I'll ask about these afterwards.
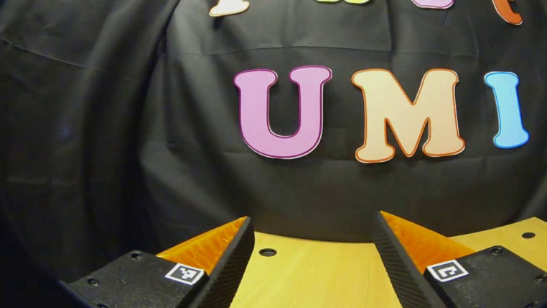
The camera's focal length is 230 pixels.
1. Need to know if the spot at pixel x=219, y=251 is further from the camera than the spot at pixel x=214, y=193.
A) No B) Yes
A)
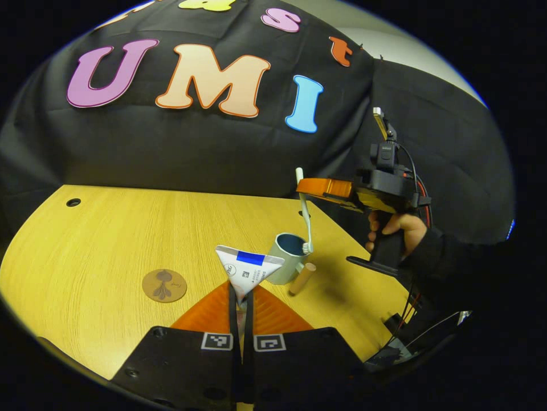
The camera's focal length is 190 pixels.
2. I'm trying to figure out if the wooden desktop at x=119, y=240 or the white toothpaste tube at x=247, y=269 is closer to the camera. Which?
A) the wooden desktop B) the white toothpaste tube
B)
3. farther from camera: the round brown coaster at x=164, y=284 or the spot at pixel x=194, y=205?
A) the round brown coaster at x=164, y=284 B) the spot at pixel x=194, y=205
B)
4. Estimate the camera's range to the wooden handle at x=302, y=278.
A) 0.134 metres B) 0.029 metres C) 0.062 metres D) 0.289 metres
D)
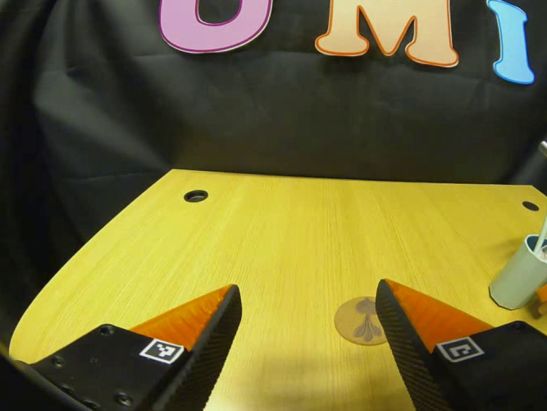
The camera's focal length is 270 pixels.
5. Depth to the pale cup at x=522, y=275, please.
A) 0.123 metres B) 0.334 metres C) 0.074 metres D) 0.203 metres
D)
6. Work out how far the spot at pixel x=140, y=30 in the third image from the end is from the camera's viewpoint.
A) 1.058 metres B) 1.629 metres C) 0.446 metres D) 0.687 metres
D)
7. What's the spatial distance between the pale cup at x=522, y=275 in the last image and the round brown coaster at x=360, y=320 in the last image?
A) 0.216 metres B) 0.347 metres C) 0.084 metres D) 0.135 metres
A)
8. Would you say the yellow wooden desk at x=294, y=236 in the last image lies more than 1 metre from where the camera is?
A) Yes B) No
B)
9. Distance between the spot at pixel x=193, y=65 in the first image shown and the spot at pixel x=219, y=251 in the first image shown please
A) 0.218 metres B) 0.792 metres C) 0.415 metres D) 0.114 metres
B)
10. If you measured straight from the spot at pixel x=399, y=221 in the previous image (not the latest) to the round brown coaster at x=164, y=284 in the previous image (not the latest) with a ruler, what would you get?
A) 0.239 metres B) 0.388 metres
B)
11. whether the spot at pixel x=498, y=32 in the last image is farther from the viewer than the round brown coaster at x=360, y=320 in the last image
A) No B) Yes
B)
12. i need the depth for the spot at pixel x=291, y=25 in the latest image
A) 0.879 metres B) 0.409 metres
B)
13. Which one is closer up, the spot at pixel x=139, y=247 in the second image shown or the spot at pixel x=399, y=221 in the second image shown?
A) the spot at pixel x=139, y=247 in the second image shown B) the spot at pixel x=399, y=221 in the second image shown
B)
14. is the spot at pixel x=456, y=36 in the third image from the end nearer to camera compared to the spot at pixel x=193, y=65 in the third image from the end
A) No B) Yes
B)
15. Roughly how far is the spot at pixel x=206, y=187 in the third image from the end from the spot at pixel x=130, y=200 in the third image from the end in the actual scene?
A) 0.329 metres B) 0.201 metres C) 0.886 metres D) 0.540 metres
A)
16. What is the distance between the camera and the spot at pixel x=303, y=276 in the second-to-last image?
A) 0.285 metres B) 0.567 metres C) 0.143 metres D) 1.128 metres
A)
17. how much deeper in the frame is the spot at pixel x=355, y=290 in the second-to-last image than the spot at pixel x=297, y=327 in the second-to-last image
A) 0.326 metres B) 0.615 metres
A)
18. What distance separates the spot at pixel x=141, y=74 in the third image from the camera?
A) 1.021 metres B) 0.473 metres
B)
